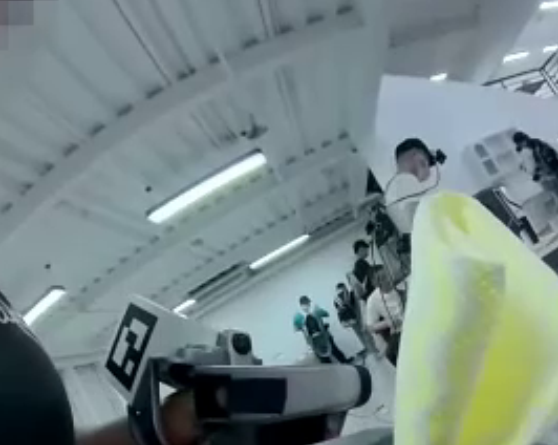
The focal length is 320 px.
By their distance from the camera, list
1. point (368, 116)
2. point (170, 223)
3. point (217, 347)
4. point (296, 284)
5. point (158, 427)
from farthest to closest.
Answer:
point (296, 284) > point (170, 223) > point (368, 116) > point (217, 347) > point (158, 427)

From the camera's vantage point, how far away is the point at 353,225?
16.740ft

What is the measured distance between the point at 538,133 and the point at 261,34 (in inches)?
173.64

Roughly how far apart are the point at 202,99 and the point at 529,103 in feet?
16.278

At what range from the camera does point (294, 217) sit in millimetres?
5216

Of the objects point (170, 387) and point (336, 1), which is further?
point (336, 1)

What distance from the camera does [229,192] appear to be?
4.095 m

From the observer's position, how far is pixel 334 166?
4.386 metres

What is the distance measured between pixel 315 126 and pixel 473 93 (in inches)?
113.27

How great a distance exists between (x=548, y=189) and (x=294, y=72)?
10.252ft

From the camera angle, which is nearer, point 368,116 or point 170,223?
point 368,116

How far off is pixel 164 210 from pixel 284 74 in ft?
5.154

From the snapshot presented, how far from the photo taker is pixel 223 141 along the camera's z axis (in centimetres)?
315.3

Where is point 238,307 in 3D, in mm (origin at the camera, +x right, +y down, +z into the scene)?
(-674, 1294, 5147)

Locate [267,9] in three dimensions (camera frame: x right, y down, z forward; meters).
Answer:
(-0.174, -1.374, 2.039)

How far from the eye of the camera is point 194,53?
2.164 metres

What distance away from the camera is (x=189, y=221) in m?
4.192

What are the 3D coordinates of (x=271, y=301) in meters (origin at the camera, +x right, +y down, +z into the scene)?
(-0.148, 1.200, 5.053)

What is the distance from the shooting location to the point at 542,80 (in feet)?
14.761

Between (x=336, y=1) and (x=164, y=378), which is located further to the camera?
(x=336, y=1)

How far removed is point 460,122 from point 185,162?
12.269ft

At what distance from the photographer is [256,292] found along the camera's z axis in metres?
5.140

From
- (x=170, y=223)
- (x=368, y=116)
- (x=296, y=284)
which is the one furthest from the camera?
(x=296, y=284)
